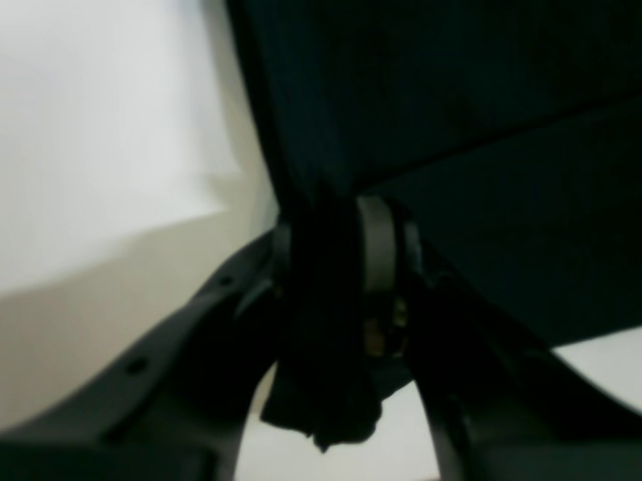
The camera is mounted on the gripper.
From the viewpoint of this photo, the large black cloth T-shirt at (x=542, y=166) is 127mm away.
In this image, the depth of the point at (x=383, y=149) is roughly 126mm.
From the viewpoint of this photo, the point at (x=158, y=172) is 136mm away.
